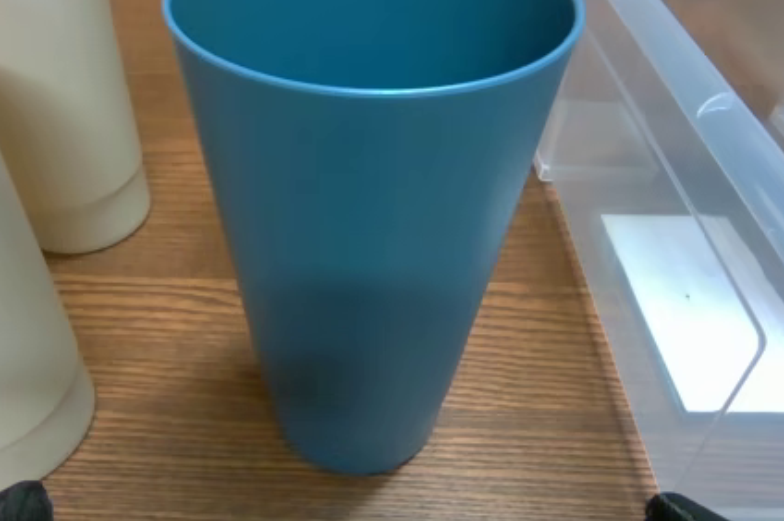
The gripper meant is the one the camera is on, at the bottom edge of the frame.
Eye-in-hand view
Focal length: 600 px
(1) What move do the gripper fingers need, in their own frame, to reach the blue cup?
Solution: The fingertips need to go 7 millimeters to the right, 55 millimeters up and 121 millimeters forward.
(2) What forward distance along the approach axis separates the fingertips from the container near [775, 348]?
Solution: 61 millimeters.
(3) Which way to the container near [775, 348] from the tool tip, left or right?
Solution: Right, I think.
